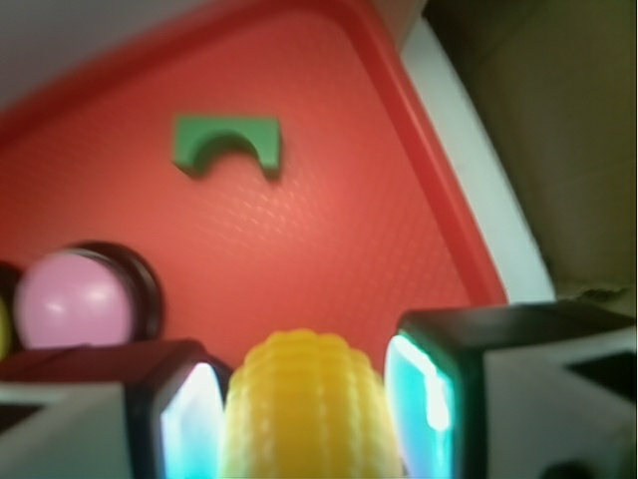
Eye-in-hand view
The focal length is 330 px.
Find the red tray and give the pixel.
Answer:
(x=399, y=100)
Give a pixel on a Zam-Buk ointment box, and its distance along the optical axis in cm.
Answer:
not visible
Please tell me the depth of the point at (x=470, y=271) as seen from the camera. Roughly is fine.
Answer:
roughly 22 cm
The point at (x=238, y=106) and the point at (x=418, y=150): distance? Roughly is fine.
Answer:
roughly 13 cm
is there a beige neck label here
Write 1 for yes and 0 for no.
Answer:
0
